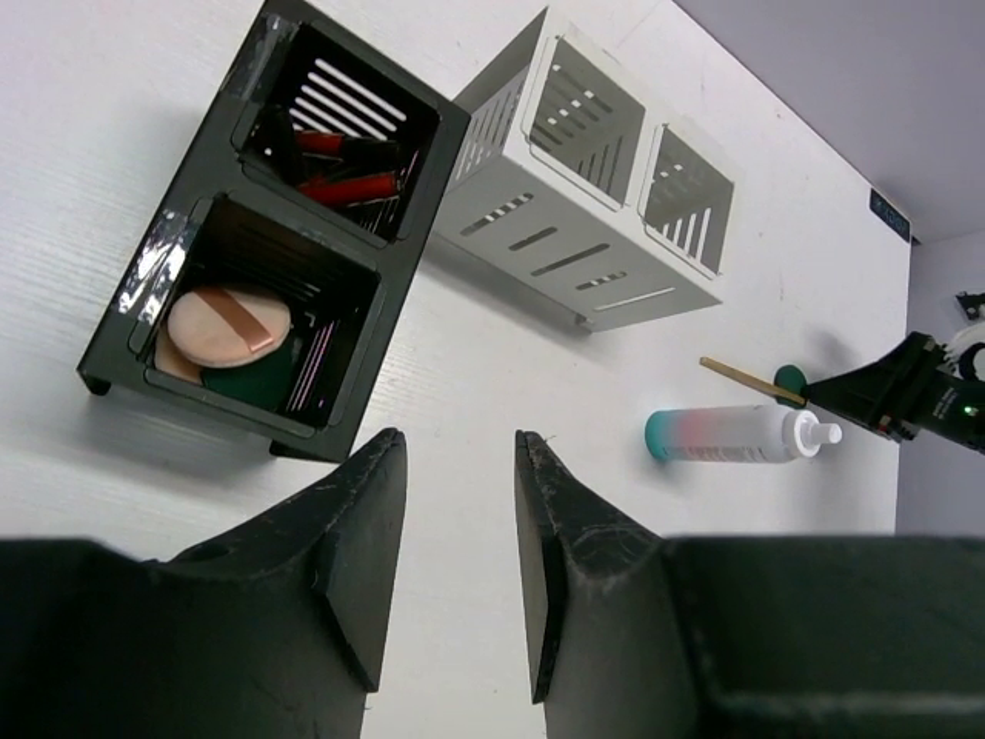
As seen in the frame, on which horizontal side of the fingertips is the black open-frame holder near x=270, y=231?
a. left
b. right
a

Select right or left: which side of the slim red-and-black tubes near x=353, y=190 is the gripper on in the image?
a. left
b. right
b

